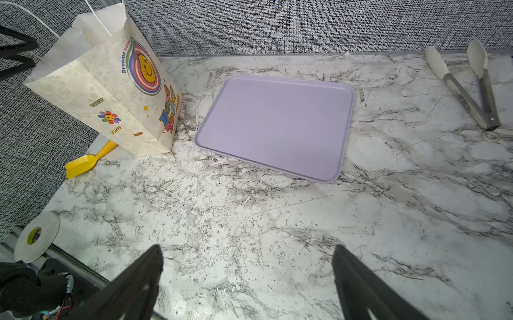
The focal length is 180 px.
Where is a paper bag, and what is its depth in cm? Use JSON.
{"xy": [111, 91], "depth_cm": 36.0}
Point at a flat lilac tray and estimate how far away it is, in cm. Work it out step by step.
Position in the image: (278, 124)
Opposite edges: (211, 107), (347, 136)
Apparent size = sqrt((347 - 211)**2 + (136 - 107)**2) = 139 px
Real size ~ 38.7 cm
Distance from the camera = focal length * real size / apparent size = 180 * 38.7 / 139 = 50.1 cm
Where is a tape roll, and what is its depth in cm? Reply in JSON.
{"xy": [36, 235], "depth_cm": 48.6}
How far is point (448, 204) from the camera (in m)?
0.314
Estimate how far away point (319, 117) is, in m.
0.453
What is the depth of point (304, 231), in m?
0.347
